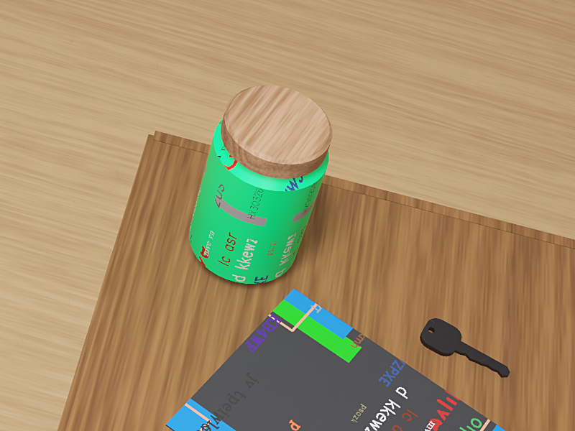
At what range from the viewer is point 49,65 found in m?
1.310

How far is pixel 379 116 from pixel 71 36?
0.319 m

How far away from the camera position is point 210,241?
2.468ft

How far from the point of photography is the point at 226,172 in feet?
2.341

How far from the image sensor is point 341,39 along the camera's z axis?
4.702 ft

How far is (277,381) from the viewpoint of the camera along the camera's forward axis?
2.337ft

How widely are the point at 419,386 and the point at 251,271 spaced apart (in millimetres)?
114

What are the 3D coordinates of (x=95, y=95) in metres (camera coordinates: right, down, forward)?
(-0.184, -0.116, 1.297)

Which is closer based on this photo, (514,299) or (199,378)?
(199,378)

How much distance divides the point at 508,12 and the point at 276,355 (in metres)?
0.901

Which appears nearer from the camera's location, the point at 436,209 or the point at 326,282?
the point at 326,282

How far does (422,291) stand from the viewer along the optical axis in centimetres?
80.0

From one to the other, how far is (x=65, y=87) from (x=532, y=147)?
0.477 meters

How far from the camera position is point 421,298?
796 mm

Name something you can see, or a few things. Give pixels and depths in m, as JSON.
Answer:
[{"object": "key", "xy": [451, 343], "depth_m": 0.774}]

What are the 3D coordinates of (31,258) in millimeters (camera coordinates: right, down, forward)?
(-218, 36, 1149)

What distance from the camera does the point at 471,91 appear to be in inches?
56.07

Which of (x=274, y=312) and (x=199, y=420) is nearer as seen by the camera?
(x=199, y=420)
